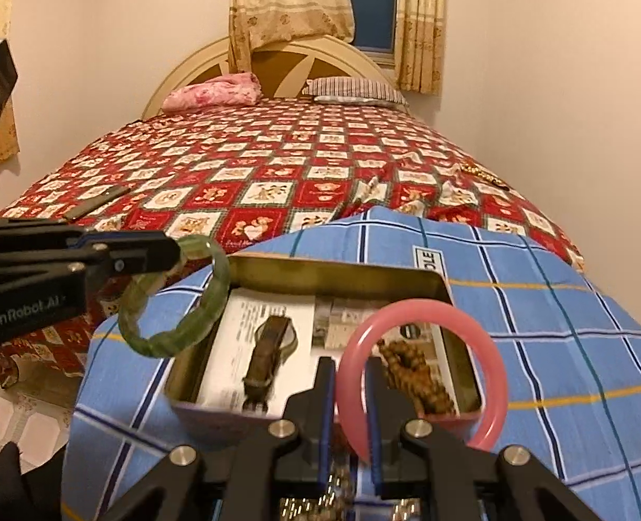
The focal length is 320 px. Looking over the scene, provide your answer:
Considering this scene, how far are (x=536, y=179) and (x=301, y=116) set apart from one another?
4.265ft

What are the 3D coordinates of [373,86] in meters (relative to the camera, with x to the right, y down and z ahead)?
(0.303, -1.079, 1.762)

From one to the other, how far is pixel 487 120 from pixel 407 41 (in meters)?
0.807

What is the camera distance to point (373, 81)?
5.888ft

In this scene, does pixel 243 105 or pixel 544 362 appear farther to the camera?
pixel 243 105

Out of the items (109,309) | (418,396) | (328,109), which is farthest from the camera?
(328,109)

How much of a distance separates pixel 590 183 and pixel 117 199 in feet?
5.622

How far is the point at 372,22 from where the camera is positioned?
1.787 meters

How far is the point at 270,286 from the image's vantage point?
29.7 centimetres

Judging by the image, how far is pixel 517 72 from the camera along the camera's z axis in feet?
4.915

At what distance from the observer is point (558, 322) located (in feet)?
0.872

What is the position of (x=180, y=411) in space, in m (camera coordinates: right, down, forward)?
(-0.084, 0.086, 0.161)

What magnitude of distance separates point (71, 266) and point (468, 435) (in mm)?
225

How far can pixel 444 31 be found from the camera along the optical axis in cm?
172.4

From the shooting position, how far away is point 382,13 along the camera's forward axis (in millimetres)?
1742

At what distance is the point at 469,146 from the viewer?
7.234ft

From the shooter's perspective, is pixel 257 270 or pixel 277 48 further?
pixel 277 48

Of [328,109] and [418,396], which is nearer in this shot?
[418,396]

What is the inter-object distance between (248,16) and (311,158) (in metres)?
1.750

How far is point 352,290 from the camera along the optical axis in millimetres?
295

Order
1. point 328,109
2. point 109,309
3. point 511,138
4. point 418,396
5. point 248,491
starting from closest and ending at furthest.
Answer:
point 248,491, point 418,396, point 109,309, point 328,109, point 511,138

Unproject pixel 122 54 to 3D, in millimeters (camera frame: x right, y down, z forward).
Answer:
(-1497, -1558, 1684)

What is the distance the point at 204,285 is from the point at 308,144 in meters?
0.658
